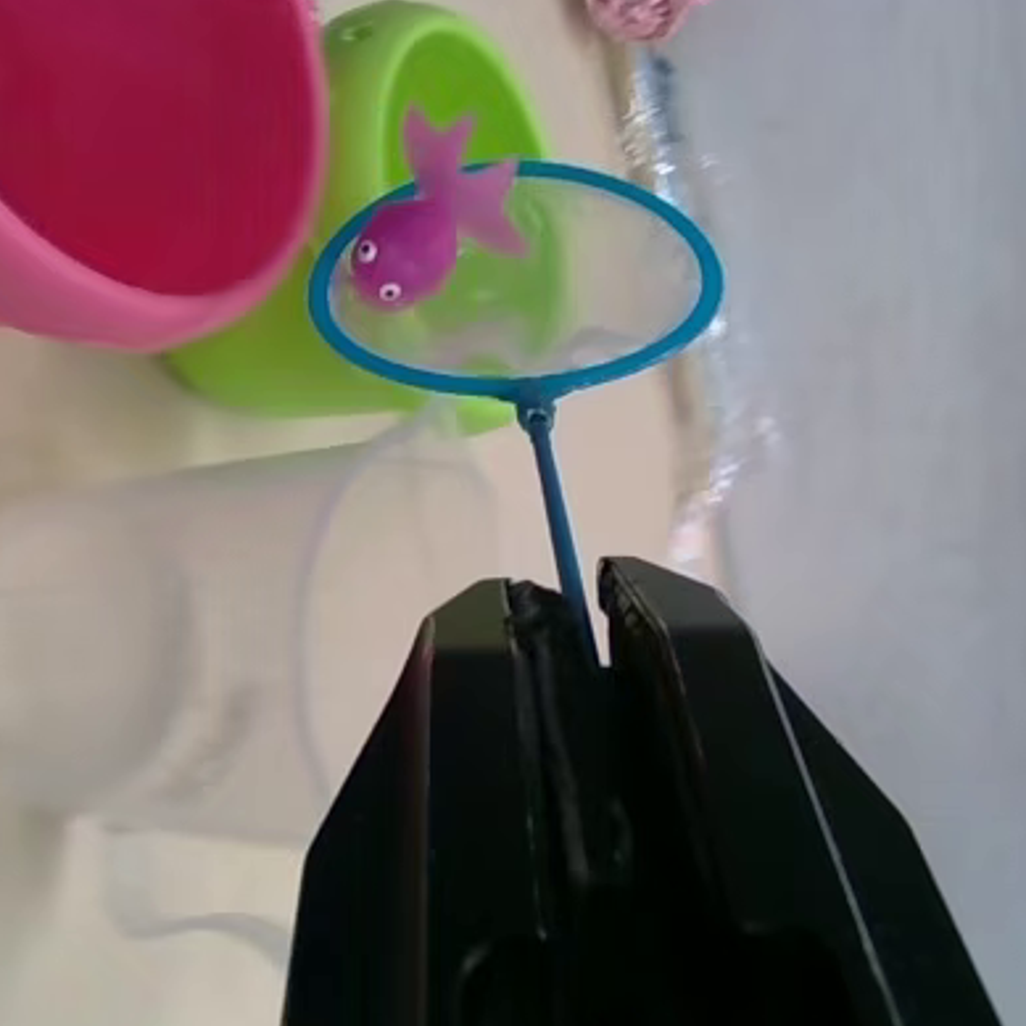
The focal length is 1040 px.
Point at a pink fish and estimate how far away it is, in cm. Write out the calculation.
Location: (402, 262)
Edge pixels: (399, 203), (520, 254)
Span in pixels = √((520 − 399)² + (254 − 203)²) = 131 px
Real span ≈ 2.6 cm
Distance = focal length × real span ÷ span in pixels = 1040 × 2.6 ÷ 131 = 20.6 cm
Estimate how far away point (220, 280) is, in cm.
19.8
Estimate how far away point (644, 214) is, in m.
0.194
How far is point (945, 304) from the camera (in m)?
0.691
